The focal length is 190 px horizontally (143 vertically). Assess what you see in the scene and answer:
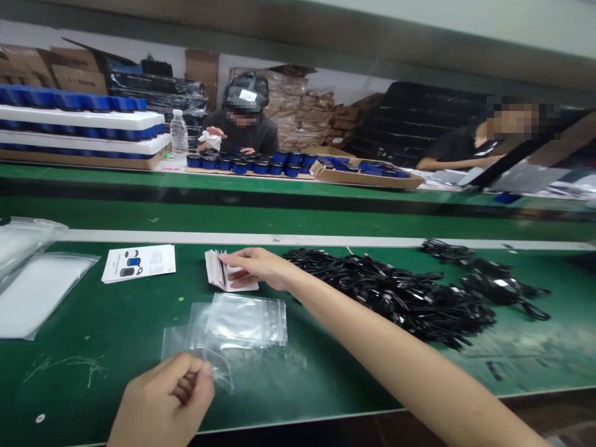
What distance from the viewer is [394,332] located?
23.3 cm

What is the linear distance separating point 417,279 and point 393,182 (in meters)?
0.657

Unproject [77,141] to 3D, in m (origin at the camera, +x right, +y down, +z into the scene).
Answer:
(-0.692, -0.354, 0.446)

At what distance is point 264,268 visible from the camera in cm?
25.5

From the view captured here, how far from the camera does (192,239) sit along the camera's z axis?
356 millimetres

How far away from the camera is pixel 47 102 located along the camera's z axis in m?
0.359

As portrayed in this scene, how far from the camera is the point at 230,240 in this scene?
390mm

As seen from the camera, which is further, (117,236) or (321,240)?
(321,240)

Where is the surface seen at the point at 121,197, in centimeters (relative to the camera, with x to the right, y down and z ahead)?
(-63.3, -13.1, 55.9)

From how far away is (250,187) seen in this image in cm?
69.9

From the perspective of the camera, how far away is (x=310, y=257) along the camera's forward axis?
1.358 feet

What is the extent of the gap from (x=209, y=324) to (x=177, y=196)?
0.910 m

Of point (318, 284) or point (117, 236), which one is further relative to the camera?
point (117, 236)

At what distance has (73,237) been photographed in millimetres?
264

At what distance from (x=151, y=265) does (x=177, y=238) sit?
0.296 feet

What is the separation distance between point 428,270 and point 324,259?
24.0 centimetres

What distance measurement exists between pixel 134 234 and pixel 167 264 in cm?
13.1

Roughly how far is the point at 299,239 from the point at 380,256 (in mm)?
179

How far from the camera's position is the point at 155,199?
2.428ft

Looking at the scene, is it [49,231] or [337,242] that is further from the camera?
[337,242]

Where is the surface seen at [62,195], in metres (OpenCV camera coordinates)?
(-0.726, -0.120, 0.425)
